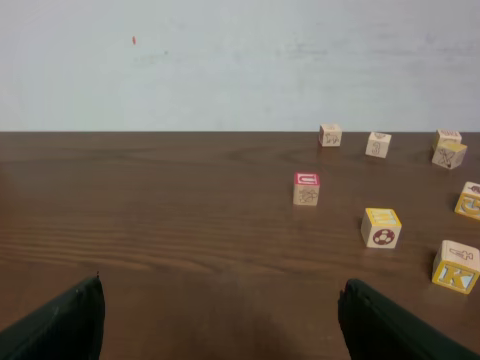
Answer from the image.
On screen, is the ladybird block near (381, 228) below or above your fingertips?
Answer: Above.
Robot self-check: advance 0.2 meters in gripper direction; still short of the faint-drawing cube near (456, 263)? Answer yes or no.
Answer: No.
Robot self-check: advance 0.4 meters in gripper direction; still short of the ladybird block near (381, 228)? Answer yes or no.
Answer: No.
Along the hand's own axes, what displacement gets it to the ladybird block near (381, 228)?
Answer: Right: 162 millimeters, down: 116 millimeters, forward: 203 millimeters.
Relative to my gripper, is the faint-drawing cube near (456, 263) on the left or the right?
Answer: Right.
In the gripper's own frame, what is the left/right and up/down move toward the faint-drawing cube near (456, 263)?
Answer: Right: 205 millimeters, down: 116 millimeters.
